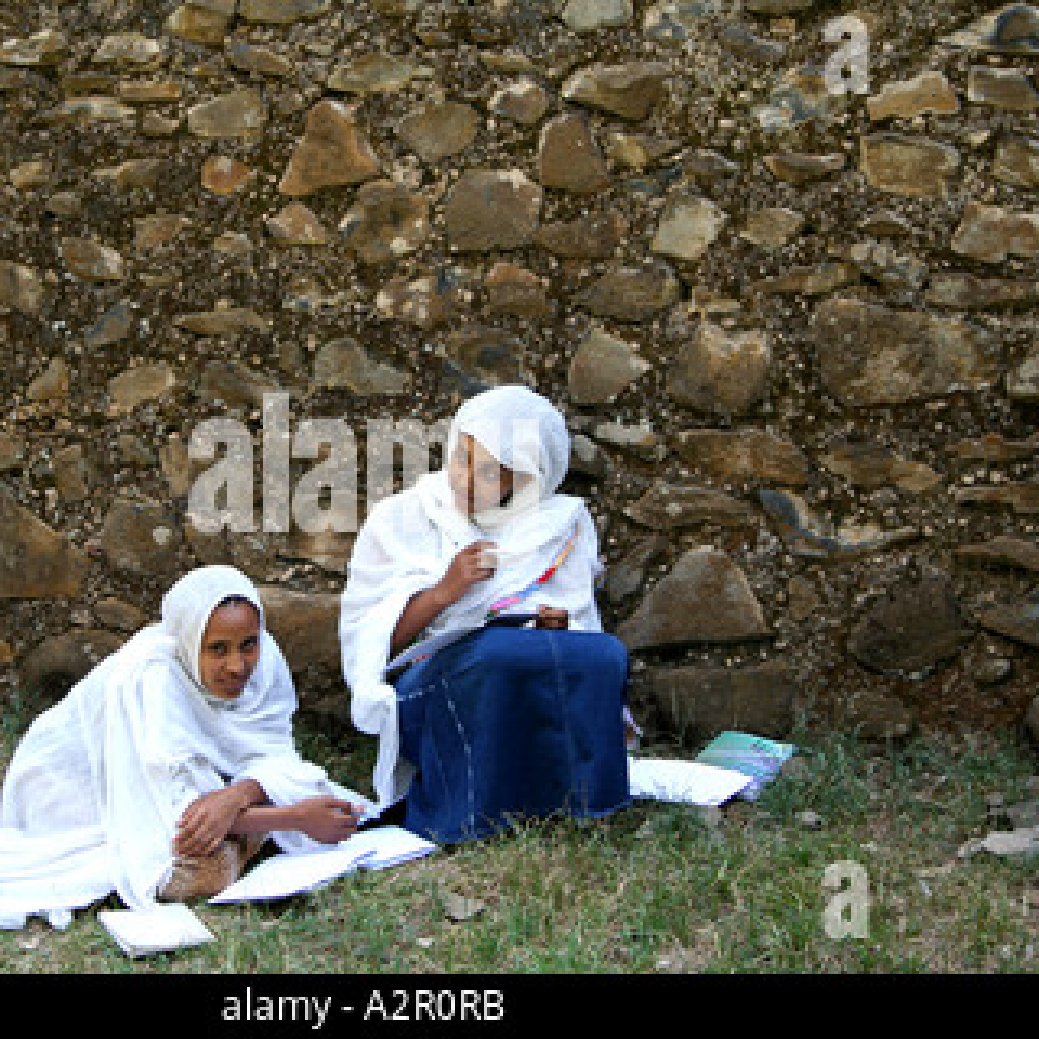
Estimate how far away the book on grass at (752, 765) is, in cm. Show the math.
Opposite edges: (720, 733), (775, 779)
Actual size ≈ 18.4 cm
Size in pixels = √((775 − 720)² + (779 − 733)²) = 72 px
Focal length ≈ 1500 px
Distance = focal length × actual size / size in pixels = 1500 × 18.4 / 72 = 383.3 cm
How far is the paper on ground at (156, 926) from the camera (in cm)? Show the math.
Opposite edges: (98, 915), (214, 939)
Actual size ≈ 24.2 cm
Size in pixels = √((214 − 98)² + (939 − 915)²) = 118 px
Distance = focal length × actual size / size in pixels = 1500 × 24.2 / 118 = 307.6 cm
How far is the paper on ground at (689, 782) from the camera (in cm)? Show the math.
Opposite edges: (627, 767), (750, 782)
Actual size ≈ 29.8 cm
Size in pixels = √((750 − 627)² + (782 − 767)²) = 124 px
Distance = focal length × actual size / size in pixels = 1500 × 29.8 / 124 = 360.5 cm
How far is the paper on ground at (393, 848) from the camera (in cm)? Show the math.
Opposite edges: (356, 866), (434, 844)
Actual size ≈ 18.6 cm
Size in pixels = √((434 − 356)² + (866 − 844)²) = 81 px
Distance = focal length × actual size / size in pixels = 1500 × 18.6 / 81 = 344.4 cm
